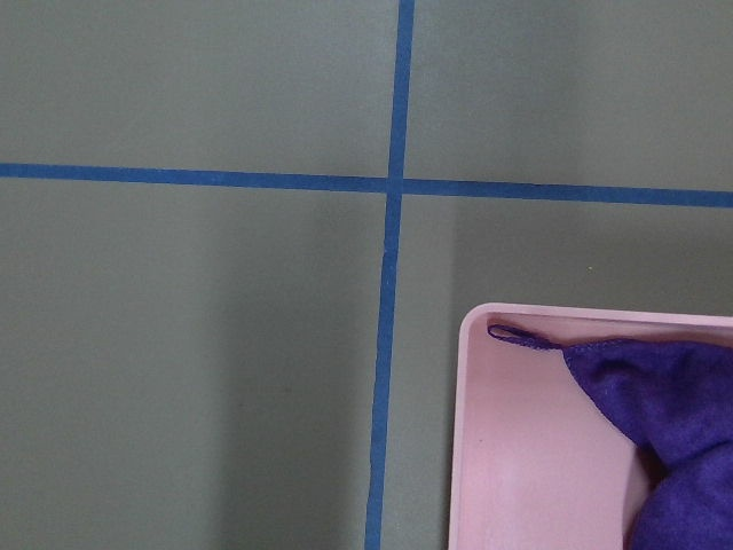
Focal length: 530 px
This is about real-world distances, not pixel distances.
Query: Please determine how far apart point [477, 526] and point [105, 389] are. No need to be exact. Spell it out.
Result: twenty-six centimetres
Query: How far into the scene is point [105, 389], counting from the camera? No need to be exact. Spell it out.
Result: thirty-six centimetres
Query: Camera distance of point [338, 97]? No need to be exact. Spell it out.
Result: thirty-five centimetres
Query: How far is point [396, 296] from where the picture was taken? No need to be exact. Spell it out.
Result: thirty-five centimetres
